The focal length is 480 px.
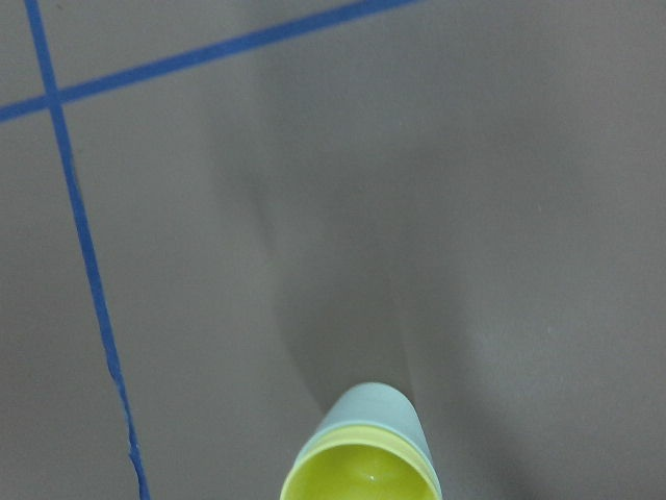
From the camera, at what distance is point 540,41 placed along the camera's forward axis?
0.952 ft

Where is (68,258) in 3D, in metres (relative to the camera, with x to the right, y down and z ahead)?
(-0.194, 0.008, 0.351)

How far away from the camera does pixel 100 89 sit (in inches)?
13.23

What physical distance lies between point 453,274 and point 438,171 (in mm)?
67

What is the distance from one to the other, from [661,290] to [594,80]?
0.438ft

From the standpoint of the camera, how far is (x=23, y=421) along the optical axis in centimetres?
36.7

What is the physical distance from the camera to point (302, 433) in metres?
0.333

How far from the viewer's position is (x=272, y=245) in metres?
0.327

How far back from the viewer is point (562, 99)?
0.292 m

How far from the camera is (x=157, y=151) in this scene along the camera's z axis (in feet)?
1.095

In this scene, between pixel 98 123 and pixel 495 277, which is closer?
pixel 495 277

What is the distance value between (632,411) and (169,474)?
31.9cm

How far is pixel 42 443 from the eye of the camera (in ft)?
1.201

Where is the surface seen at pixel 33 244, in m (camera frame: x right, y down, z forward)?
(-0.221, -0.003, 0.354)

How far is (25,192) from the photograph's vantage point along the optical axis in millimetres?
352

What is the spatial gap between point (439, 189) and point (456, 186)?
10mm

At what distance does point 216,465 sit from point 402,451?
17.3 cm

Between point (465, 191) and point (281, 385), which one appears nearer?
point (465, 191)

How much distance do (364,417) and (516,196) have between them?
0.163 m

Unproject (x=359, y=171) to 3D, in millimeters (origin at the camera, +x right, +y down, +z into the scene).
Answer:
(17, -50, 314)
